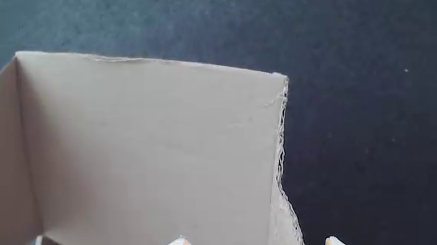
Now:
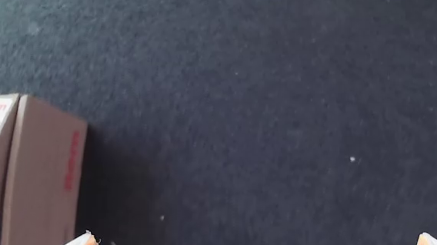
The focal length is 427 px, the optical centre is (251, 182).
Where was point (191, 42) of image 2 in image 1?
out of view
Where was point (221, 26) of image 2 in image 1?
out of view
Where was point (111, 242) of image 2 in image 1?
out of view
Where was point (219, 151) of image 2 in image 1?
out of view
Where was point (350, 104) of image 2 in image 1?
out of view
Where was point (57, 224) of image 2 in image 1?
out of view
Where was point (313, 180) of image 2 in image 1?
out of view
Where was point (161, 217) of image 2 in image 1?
out of view
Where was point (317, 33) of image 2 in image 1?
out of view
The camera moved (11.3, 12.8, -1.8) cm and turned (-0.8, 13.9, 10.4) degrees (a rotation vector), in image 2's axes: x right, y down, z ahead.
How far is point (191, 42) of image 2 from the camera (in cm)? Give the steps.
Same point in image 1: out of view, so can't triangulate
Depth ≈ 30.4 cm
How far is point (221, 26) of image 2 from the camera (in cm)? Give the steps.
Same point in image 1: out of view, so can't triangulate
Depth ≈ 30.3 cm
